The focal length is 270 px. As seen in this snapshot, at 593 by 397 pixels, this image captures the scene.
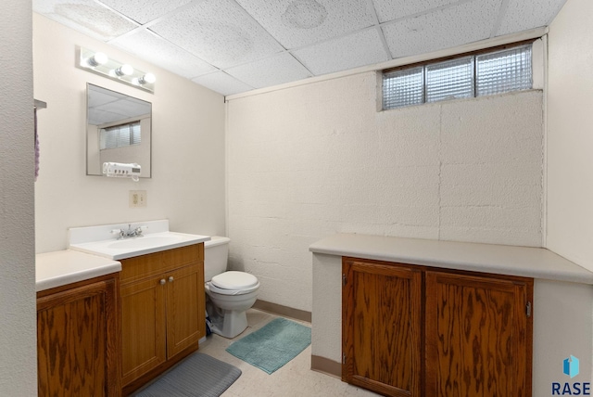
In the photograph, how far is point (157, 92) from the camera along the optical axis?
7.80 feet

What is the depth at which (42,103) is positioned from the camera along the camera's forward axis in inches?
44.4

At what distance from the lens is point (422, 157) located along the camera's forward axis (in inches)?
85.6

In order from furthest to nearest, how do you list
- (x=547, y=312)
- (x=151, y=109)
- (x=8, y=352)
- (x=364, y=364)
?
(x=151, y=109), (x=364, y=364), (x=547, y=312), (x=8, y=352)

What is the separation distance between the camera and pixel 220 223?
3.05m

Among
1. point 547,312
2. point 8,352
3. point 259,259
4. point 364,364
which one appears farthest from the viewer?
point 259,259

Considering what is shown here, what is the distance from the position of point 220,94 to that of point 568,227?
3.14 metres

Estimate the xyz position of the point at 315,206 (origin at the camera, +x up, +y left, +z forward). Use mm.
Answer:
(-77, -185, 2607)

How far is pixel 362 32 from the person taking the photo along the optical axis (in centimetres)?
182

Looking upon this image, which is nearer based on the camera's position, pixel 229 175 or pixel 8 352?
pixel 8 352

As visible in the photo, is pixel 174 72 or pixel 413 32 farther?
pixel 174 72

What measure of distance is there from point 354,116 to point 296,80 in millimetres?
698

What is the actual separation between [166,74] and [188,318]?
83.6 inches

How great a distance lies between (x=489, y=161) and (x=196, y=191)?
258cm

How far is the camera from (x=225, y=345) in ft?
7.36

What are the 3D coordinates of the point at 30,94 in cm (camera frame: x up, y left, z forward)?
(28, 72, 72)

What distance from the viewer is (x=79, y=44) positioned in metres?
1.86

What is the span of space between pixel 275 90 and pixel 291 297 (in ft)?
7.02

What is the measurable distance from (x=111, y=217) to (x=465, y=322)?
251cm

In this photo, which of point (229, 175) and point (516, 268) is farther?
point (229, 175)

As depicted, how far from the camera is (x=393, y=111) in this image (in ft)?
7.41

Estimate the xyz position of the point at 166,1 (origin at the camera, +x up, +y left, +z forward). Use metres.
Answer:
(1.14, 0.75, 1.55)

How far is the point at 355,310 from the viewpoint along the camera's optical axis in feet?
5.82
